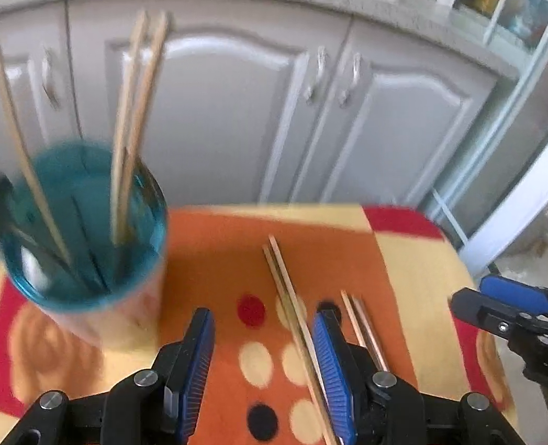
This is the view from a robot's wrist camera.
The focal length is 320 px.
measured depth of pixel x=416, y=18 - 43.5 cm
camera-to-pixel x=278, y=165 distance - 67.9 cm
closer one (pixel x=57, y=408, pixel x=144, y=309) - pixel x=57, y=408
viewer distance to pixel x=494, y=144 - 70.7 cm
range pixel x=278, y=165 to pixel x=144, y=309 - 51.4 cm
